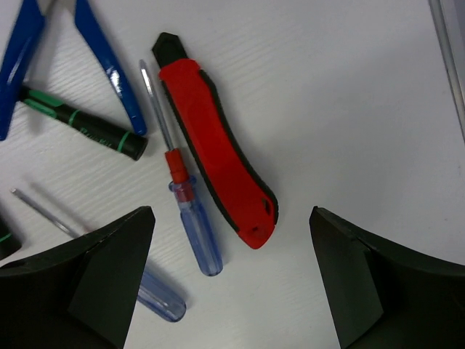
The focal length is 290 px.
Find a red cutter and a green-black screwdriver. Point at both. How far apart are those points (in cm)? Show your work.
Red cutter: pixel (219, 145), depth ≈ 18.8 cm
Green-black screwdriver: pixel (80, 123), depth ≈ 18.1 cm
Gap across the image ≈ 8.9 cm
Depth gap = 18.8 - 18.1 = 0.7 cm
Straight-line distance = √(gap across the image² + depth gap²) = √(8.9² + 0.7²) = 8.9 cm
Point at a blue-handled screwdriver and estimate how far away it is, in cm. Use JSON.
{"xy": [192, 219], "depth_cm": 20.7}
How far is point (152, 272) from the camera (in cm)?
22.7
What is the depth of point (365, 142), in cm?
21.7
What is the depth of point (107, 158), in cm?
20.1
